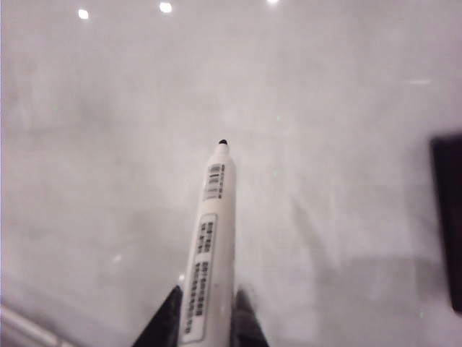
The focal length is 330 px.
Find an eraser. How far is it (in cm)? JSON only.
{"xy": [448, 216], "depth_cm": 21.6}
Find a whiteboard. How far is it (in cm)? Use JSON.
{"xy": [325, 109], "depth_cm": 26.1}
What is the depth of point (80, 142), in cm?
41.3
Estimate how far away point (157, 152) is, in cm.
35.6
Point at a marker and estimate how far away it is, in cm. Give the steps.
Location: (215, 231)
Endpoints: (192, 242), (235, 245)
Size in pixels = √((235 − 192)² + (245 − 242)²) = 43 px
Actual size ≈ 1.5 cm
Depth = focal length × actual size ÷ size in pixels = 330 × 1.5 ÷ 43 = 11.5 cm
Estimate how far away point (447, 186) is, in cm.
21.0
